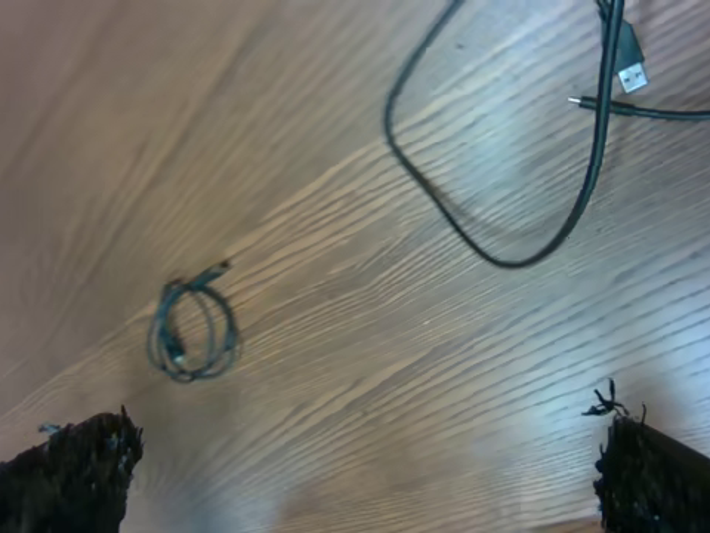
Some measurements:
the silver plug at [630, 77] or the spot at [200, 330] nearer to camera The silver plug at [630, 77] sits closer.
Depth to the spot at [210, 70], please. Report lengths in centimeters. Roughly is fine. It's about 38 centimeters away.
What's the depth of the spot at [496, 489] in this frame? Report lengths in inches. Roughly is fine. I'd estimate 16 inches.
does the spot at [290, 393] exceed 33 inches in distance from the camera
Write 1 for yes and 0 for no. 0
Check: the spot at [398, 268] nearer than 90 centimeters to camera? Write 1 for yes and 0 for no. 1
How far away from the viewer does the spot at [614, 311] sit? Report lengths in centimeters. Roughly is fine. Looks like 31 centimeters.
